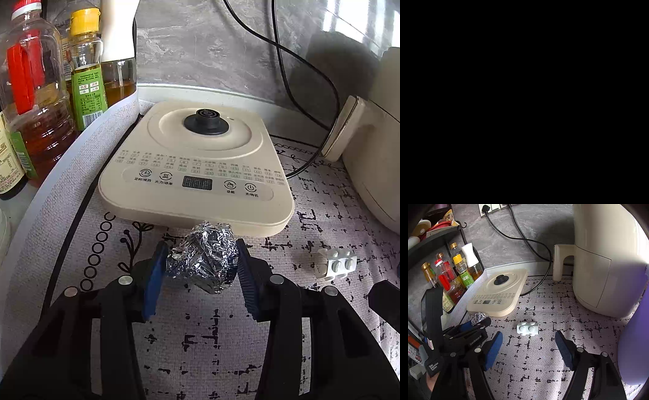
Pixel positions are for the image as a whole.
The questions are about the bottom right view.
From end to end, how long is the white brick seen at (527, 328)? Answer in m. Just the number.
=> 0.041
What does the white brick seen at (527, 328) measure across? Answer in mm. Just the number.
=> 25
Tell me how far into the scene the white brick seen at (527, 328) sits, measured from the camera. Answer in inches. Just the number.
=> 6.7
